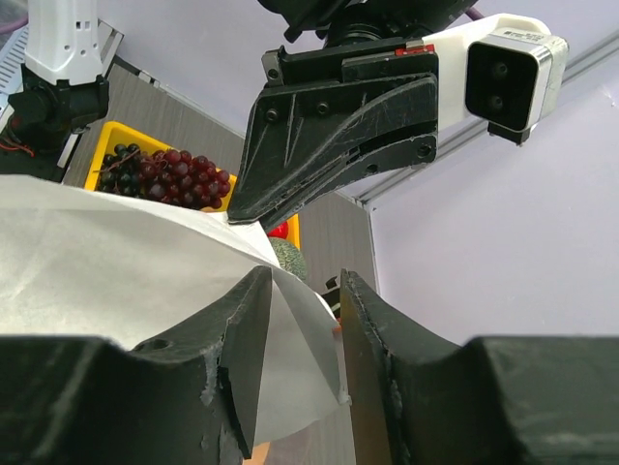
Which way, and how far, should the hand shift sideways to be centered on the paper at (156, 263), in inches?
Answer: Left by 2.5 inches.
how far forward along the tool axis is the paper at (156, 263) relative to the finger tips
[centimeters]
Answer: 1.1 centimeters.
